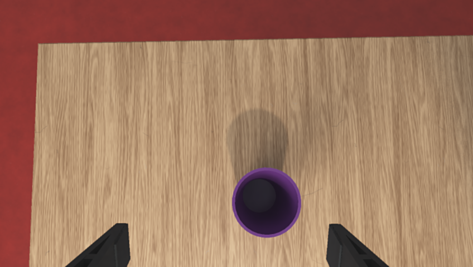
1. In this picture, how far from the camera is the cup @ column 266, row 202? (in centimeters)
~46.4 cm
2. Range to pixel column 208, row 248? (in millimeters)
~461 mm
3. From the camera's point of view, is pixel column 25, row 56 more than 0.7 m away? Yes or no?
yes
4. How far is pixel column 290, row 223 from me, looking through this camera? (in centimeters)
~35.9 cm
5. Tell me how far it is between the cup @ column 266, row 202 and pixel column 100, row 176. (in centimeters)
~22.1 cm
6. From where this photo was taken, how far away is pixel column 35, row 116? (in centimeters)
~47.9 cm
